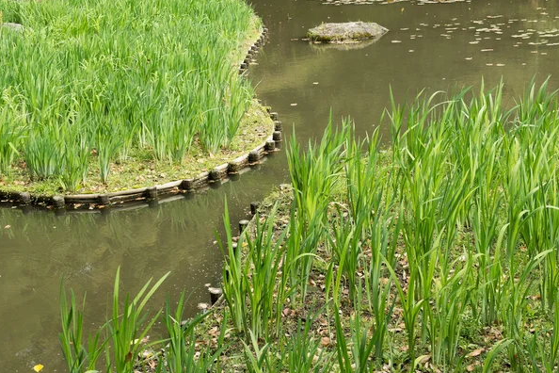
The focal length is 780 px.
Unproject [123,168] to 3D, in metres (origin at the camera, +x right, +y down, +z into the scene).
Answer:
(-1.43, -0.17, 7.22)

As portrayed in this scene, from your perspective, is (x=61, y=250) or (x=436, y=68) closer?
(x=61, y=250)

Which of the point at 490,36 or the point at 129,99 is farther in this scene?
the point at 490,36

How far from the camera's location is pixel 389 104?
9.55 metres

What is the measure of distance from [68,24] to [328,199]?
6.81 metres

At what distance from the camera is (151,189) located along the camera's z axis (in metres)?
6.78

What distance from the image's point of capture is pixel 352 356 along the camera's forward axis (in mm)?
3957

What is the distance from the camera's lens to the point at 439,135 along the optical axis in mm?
5345

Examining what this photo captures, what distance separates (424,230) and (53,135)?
3.86m

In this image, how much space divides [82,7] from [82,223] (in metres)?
6.76

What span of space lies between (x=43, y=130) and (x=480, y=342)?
14.3ft

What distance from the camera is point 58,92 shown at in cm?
758

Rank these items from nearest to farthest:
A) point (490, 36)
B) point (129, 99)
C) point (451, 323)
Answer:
1. point (451, 323)
2. point (129, 99)
3. point (490, 36)

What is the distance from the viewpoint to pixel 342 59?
12.4 meters

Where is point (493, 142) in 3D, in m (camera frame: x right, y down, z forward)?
(1.45, -0.30, 5.31)

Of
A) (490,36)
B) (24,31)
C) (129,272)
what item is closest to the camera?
(129,272)

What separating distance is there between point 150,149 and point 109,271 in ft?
7.20

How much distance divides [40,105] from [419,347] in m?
4.84

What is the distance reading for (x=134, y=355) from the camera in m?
3.51

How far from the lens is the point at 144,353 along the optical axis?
14.1ft

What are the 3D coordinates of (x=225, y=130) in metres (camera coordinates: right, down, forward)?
(-0.52, -0.54, 7.52)

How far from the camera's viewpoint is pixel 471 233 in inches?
205

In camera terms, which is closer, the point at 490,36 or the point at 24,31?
the point at 24,31
